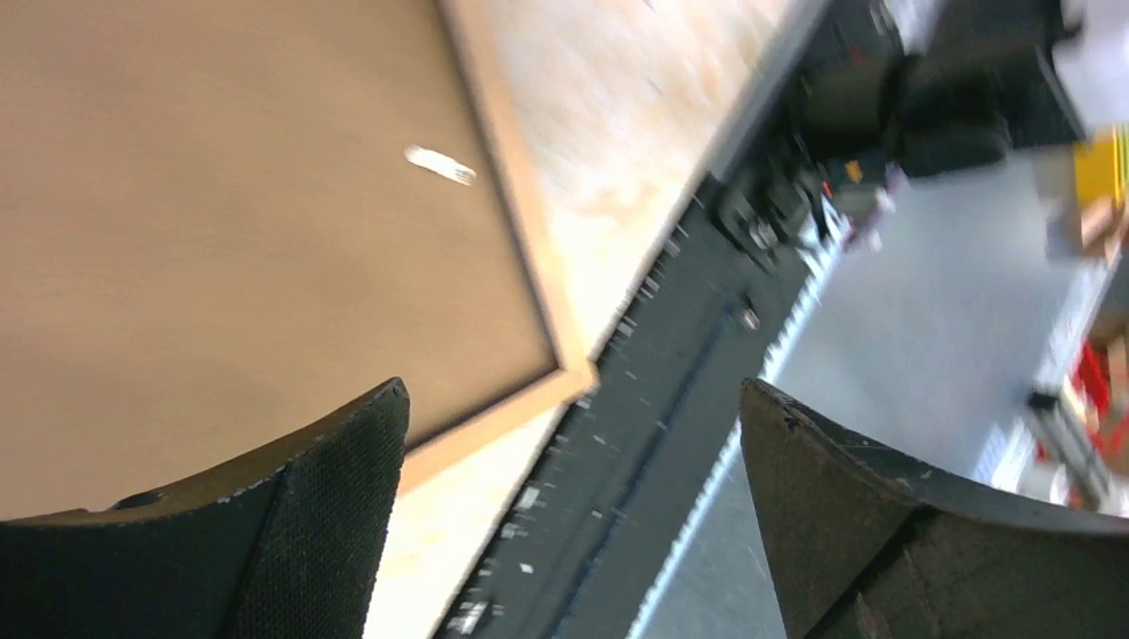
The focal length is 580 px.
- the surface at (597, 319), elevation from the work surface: 0.0 centimeters
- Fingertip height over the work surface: 13.0 centimeters
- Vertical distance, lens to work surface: 25.4 centimeters
